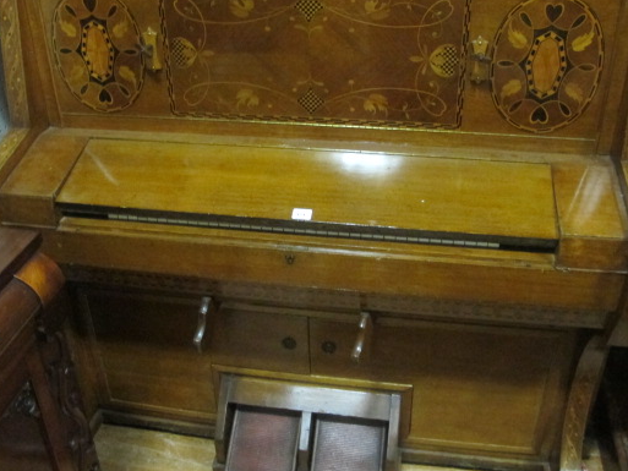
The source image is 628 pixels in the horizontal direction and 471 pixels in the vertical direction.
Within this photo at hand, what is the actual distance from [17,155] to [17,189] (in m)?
0.10

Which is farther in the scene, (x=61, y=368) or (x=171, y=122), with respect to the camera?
(x=171, y=122)

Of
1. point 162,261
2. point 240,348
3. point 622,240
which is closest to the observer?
point 622,240

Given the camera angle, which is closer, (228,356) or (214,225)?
(214,225)

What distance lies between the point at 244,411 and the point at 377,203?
0.79 metres

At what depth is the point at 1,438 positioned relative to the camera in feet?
3.64

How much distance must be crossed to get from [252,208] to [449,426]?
834 mm

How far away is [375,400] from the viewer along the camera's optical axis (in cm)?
168

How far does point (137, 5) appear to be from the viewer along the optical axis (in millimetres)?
1419

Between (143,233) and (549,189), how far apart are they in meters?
0.85

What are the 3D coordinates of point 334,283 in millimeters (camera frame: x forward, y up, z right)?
(1313, -97, 43)

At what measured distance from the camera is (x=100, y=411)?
76.6 inches

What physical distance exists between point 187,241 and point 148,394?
0.71 metres

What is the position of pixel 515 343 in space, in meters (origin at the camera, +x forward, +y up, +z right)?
(1.52, -0.26, 0.48)

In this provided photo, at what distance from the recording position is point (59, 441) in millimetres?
1279

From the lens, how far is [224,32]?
141cm

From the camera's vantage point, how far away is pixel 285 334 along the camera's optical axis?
1.63 m

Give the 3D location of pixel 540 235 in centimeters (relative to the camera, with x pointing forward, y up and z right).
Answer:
(122, 0, 44)

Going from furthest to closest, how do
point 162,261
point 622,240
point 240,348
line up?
1. point 240,348
2. point 162,261
3. point 622,240

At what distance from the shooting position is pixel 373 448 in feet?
5.61

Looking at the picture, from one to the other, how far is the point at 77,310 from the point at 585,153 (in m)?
1.32

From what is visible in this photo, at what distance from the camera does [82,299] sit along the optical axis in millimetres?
1702

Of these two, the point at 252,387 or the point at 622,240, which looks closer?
the point at 622,240
